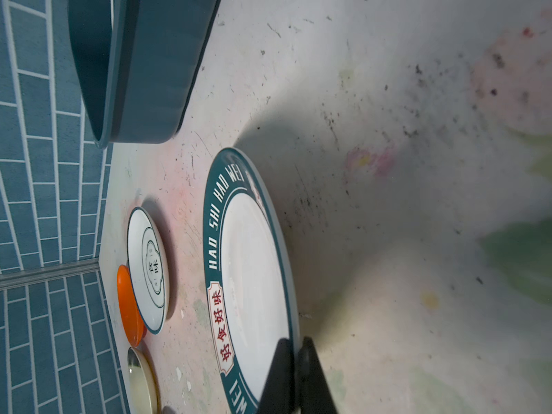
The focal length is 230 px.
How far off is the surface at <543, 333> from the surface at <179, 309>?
0.353 m

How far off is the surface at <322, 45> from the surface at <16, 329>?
1.005 m

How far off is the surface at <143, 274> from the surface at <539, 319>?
0.480 m

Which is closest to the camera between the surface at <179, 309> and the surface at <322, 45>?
the surface at <322, 45>

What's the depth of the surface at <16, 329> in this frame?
0.683 m

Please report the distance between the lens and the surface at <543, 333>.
0.076 m

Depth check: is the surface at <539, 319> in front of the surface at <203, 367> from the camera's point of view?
yes

